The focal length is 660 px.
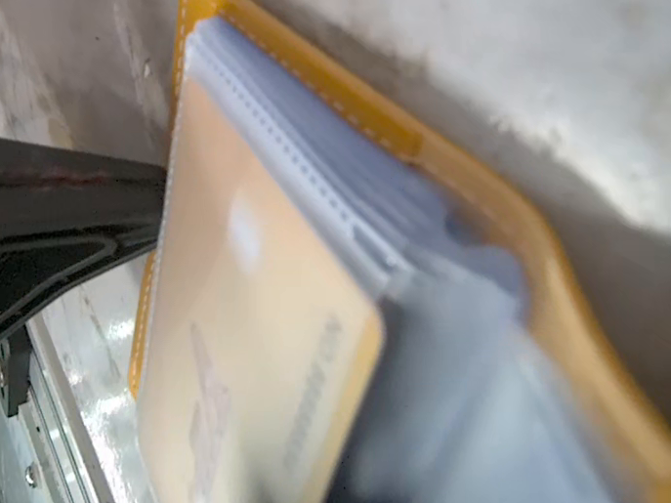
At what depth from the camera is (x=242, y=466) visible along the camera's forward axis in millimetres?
98

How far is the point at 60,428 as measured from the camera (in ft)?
0.91

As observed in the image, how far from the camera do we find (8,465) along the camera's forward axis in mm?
398

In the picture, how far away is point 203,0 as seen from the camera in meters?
0.11

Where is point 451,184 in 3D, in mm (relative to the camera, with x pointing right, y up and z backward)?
(12, 7, -75)

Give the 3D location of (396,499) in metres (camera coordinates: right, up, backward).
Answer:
(0.006, -0.026, -0.081)

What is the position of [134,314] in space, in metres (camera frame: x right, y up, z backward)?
(-0.055, -0.016, -0.174)

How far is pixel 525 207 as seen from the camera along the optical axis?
0.230 ft

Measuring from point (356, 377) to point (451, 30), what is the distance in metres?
0.04

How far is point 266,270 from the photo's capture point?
0.09m

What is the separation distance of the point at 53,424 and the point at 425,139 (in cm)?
26.1

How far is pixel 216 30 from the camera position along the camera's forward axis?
0.10 metres

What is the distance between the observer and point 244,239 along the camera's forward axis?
0.293 ft

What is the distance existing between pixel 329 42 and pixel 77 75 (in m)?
0.11

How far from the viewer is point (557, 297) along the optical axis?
66 mm

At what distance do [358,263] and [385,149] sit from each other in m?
0.02

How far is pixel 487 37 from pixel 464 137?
0.01m
